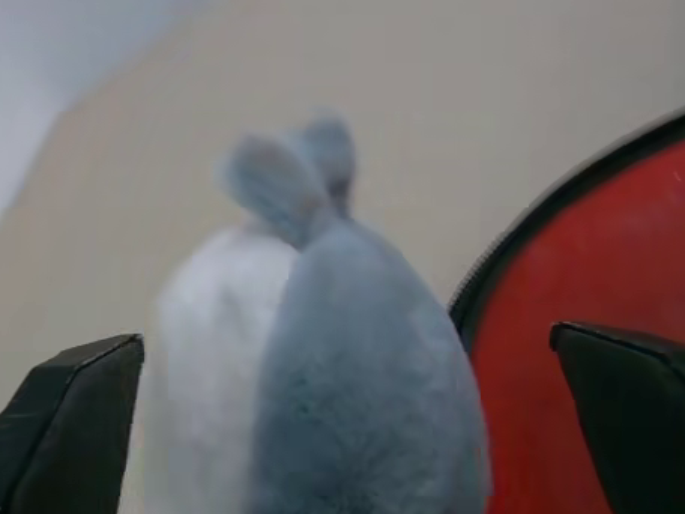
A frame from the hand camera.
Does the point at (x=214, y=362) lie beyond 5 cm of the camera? Yes
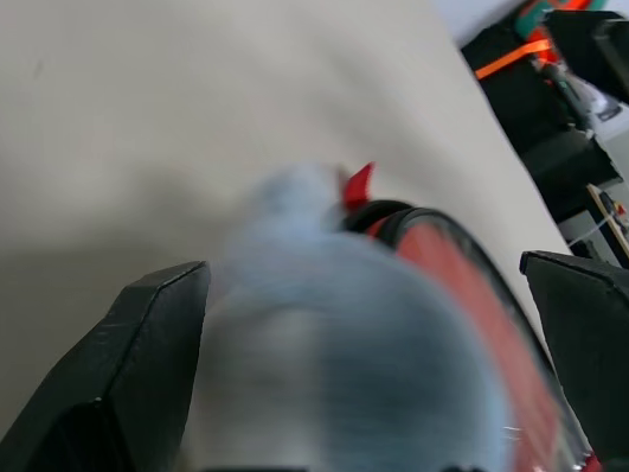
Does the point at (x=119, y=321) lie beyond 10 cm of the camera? No
